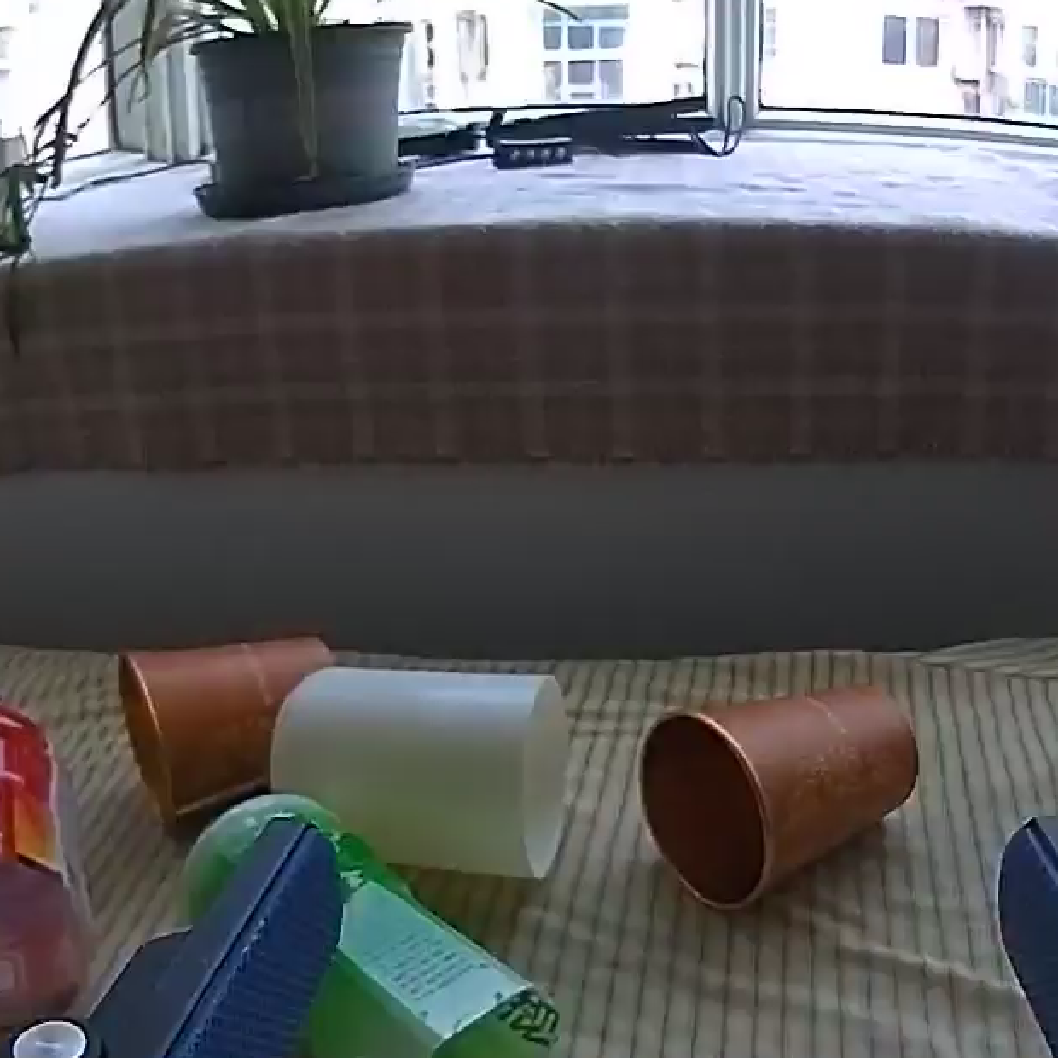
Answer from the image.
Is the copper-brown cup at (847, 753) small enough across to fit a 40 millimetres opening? Nope
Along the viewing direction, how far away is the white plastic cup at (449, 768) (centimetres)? Somewhere near 33.9 centimetres.
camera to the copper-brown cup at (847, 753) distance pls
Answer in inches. Somewhere near 14.1 inches.
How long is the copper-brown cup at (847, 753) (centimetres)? Maybe 10.1 centimetres.
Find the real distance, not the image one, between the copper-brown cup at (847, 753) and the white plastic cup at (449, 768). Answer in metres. I'd say 0.136 metres.
